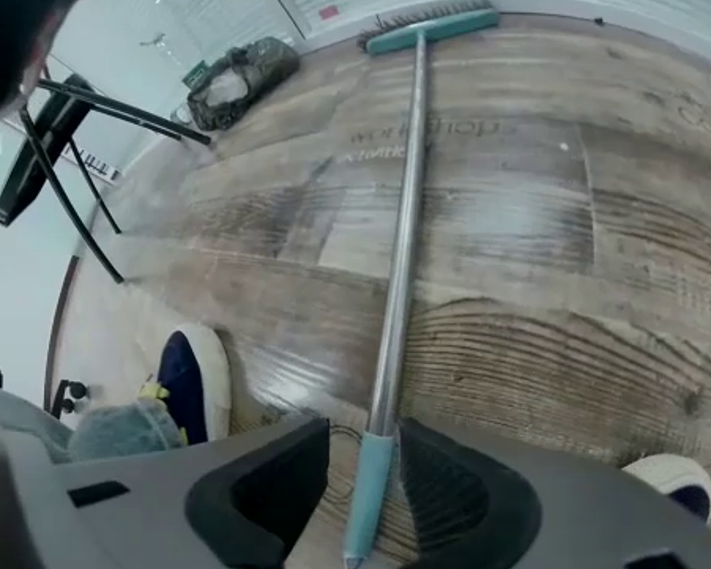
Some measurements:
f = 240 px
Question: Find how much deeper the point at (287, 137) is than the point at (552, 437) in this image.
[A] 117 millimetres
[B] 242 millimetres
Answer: B

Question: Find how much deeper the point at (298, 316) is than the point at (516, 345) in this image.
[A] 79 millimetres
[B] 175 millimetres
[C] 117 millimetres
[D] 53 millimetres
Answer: A

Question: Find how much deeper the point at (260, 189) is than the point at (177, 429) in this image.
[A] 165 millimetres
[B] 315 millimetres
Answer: A

